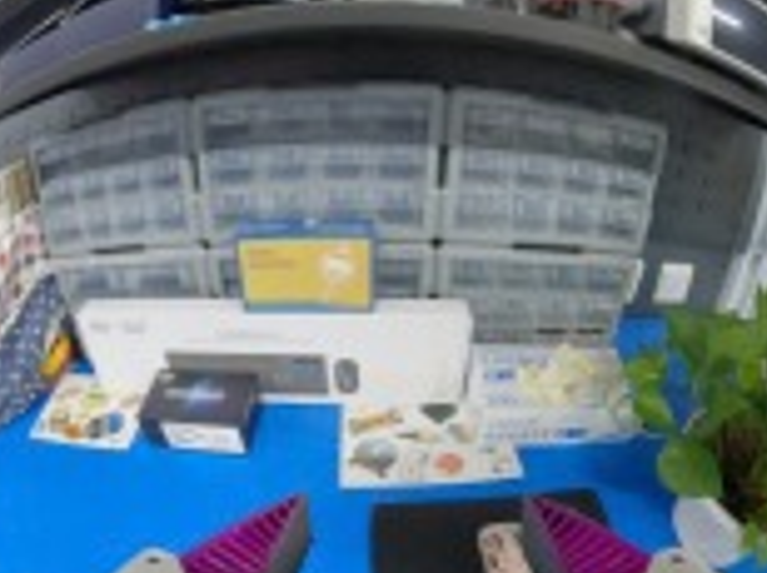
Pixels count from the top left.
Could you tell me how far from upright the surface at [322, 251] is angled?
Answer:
2 degrees
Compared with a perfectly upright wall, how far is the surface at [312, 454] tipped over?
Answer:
90 degrees
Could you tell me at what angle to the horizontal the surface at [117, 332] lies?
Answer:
87 degrees
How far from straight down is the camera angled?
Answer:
62 degrees
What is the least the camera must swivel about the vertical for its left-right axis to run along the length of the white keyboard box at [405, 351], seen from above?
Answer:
1 degree
